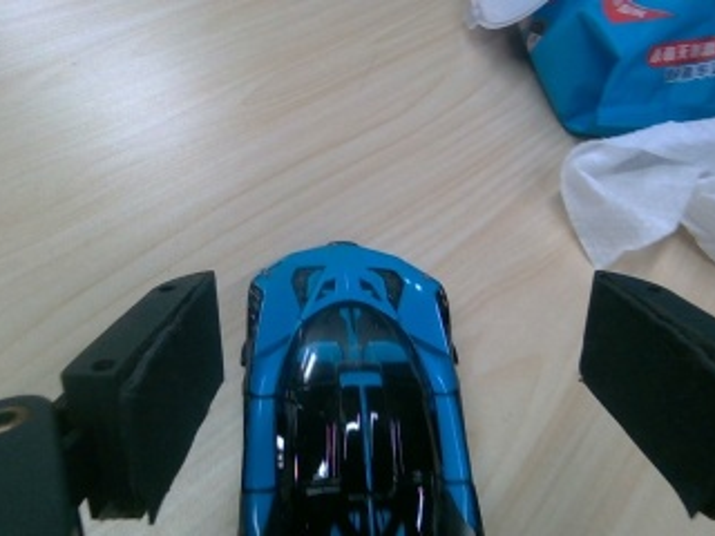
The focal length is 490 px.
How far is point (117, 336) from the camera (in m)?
0.072
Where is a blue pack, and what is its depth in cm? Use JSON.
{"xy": [640, 61], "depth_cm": 23.2}
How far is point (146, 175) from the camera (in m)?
0.211
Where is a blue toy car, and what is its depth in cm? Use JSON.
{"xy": [358, 467], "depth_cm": 11.9}
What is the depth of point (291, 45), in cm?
28.3
